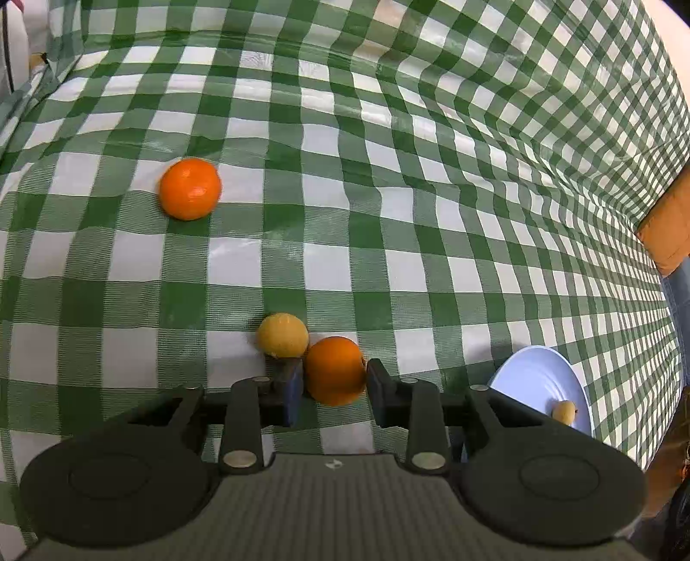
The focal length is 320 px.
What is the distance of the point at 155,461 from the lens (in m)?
0.052

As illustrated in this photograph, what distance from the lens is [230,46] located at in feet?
0.842

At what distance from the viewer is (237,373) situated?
167 mm

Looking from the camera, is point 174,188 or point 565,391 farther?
point 565,391

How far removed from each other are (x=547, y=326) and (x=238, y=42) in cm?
45.3

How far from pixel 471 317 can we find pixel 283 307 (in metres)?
0.153

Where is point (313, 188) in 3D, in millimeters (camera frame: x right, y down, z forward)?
(-17, -72, 229)

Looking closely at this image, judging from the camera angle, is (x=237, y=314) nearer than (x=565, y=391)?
Yes

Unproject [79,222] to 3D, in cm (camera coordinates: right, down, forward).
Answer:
(-15.8, -4.0, 14.6)

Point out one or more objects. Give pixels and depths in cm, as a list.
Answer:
- checked tablecloth (388,181): 26.5 cm
- orange (336,370): 14.4 cm
- blue plate (538,375): 24.9 cm

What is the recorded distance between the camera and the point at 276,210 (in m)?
0.210

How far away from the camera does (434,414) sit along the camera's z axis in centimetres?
7.8

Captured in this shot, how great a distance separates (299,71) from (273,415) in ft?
1.072

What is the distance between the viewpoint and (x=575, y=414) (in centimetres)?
24.5

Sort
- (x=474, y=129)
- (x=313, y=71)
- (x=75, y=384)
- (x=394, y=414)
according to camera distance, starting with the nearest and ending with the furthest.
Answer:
1. (x=394, y=414)
2. (x=75, y=384)
3. (x=313, y=71)
4. (x=474, y=129)

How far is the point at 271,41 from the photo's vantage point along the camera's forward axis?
267mm

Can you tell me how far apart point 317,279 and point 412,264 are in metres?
0.079

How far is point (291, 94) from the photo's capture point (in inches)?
10.21
